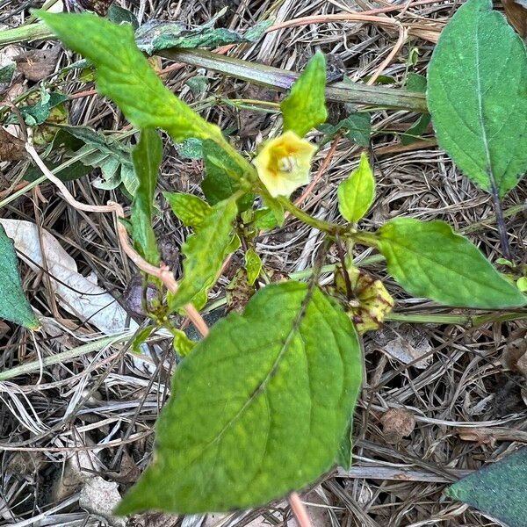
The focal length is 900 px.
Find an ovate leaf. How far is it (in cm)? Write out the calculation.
Pixel: (256, 407)
Edge pixels: (166, 510), (340, 308)
Apparent size = √((340 - 166)² + (510 - 308)²) = 267 px
True size ≈ 5.9 cm
Depth = focal length · true size / apparent size = 900 · 5.9 / 267 = 19.9 cm
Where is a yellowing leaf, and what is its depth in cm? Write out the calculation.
Pixel: (443, 265)
Edge pixels: (379, 232), (521, 306)
Apparent size = √((521 - 379)² + (306 - 232)²) = 160 px
True size ≈ 3.8 cm
Depth = focal length · true size / apparent size = 900 · 3.8 / 160 = 21.4 cm
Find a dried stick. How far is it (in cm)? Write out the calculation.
Pixel: (122, 237)
Edge pixels: (25, 142), (208, 328)
Apparent size = √((208 - 25)² + (328 - 142)²) = 261 px
True size ≈ 6.5 cm
Depth = focal length · true size / apparent size = 900 · 6.5 / 261 = 22.4 cm
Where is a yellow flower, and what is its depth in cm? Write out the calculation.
Pixel: (285, 163)
Edge pixels: (269, 192), (299, 138)
Apparent size = √((299 - 269)² + (192 - 138)²) = 62 px
True size ≈ 1.4 cm
Depth = focal length · true size / apparent size = 900 · 1.4 / 62 = 20.3 cm
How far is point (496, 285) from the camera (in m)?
0.202
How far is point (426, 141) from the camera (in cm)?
32.2
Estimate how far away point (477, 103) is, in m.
0.268
